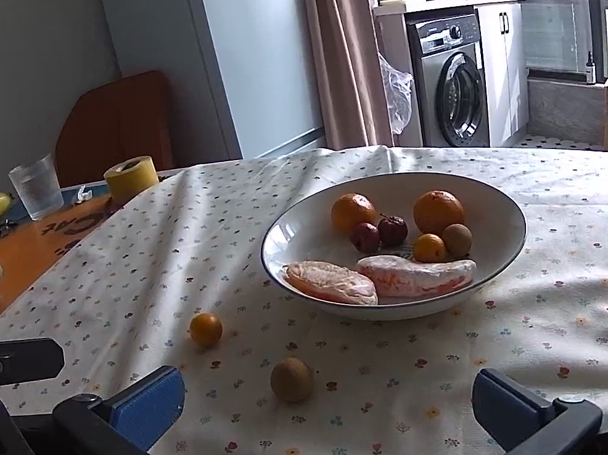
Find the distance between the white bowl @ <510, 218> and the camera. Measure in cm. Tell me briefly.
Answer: It's about 34.7 cm away.
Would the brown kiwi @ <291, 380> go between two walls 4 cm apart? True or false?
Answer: true
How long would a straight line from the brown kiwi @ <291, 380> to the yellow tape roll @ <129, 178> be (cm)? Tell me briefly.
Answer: My estimate is 50.6 cm.
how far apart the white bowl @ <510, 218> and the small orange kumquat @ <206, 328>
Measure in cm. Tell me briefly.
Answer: Roughly 25.0 cm.
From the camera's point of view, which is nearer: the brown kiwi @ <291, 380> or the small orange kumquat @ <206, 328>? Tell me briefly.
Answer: The brown kiwi is the nearer one.
